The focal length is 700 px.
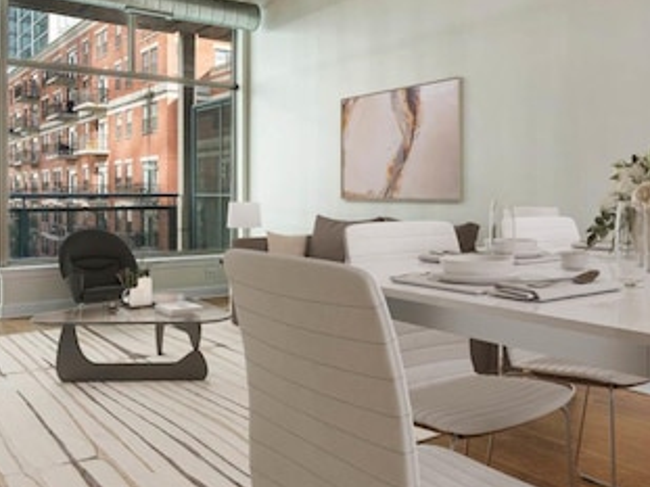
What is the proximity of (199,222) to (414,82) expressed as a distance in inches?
123

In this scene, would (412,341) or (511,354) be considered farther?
(511,354)

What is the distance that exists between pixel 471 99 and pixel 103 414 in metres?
2.98

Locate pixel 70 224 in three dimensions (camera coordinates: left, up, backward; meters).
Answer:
(2.33, 0.18, -6.49)

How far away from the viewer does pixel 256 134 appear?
23.5 feet

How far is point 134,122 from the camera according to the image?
6.90m

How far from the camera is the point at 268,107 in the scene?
22.8 feet

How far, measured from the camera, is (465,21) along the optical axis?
4646 mm

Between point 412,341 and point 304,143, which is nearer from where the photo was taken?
point 412,341

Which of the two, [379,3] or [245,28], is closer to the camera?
[379,3]

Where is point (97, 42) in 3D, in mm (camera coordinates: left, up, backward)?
(2158, 1916, -6611)

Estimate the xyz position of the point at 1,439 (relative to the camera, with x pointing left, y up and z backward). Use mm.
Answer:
(1348, -813, -3029)

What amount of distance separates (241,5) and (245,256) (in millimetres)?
6266

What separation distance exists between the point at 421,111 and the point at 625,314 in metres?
4.08

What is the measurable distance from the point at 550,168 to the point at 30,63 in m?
4.60

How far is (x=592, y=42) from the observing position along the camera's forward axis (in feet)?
12.6

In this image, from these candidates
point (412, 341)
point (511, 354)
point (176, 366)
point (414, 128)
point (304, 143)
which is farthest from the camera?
point (304, 143)

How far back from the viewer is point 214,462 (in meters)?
2.76

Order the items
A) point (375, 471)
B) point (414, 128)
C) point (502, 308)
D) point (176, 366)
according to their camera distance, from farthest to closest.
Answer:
1. point (414, 128)
2. point (176, 366)
3. point (502, 308)
4. point (375, 471)

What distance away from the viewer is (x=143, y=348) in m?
4.73

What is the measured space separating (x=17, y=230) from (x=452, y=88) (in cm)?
397

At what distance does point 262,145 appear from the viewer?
7.05m

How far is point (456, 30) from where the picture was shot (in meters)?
4.72
